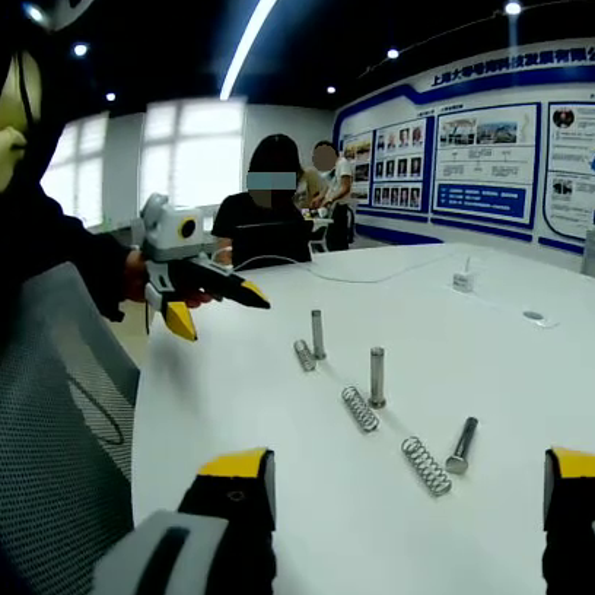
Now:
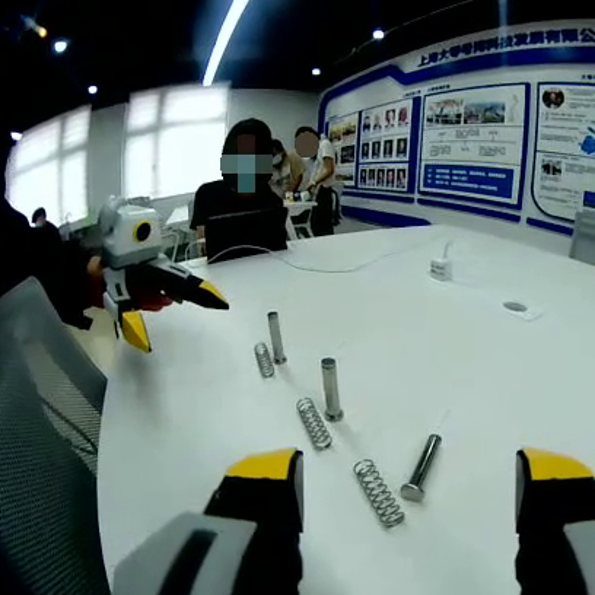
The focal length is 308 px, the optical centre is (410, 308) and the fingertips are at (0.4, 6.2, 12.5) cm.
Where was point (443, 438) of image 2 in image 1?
[478, 422]
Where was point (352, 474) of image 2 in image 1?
[399, 451]
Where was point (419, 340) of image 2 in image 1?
[448, 342]
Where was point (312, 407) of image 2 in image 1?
[357, 395]
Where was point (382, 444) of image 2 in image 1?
[423, 427]
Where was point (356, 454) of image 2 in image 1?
[401, 435]
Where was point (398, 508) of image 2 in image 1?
[446, 478]
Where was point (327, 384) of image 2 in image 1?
[374, 374]
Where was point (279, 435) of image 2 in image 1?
[322, 422]
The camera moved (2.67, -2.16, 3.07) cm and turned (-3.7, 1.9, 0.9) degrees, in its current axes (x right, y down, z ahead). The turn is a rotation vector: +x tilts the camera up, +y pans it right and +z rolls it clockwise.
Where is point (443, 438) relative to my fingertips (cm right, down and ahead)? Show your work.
In image 1: (478, 422)
Lens distortion: small
Without the rotation = (478, 422) rotated by (3.7, -1.9, -0.9) degrees = (468, 398)
Disparity in y = 398 - 438 = -40 px
Pixels from centre = 398 - 308 = 90 px
Depth = (focal length · move down - pixels from centre · move ahead) / disparity = (308 · (-2.16) - 90 · 3.07) / (-40) = (-665.28 - 276.3) / (-40) = -941.58 / (-40) = 23.5 cm
Right of the camera ≈ 2.7 cm
Down from the camera ≈ 10.6 cm
From the fingertips = (right, down, depth) - fingertips = (2.7, 10.6, 23.5) - (0.4, 6.2, 12.5) = (2.3, 4.4, 11.0) cm
Would the fingertips close on that exact spot? no
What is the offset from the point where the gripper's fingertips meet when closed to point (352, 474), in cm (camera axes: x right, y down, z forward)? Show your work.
In image 1: (399, 451)
Lens distortion: too large to triangulate
Depth ≈ 19.6 cm
Right of the camera ≈ -4.2 cm
Down from the camera ≈ 11.9 cm
From the fingertips = (right, down, depth) - fingertips = (-4.2, 11.9, 19.6) - (0.4, 6.2, 12.5) = (-4.6, 5.7, 7.1) cm
Would the fingertips close on that exact spot? no
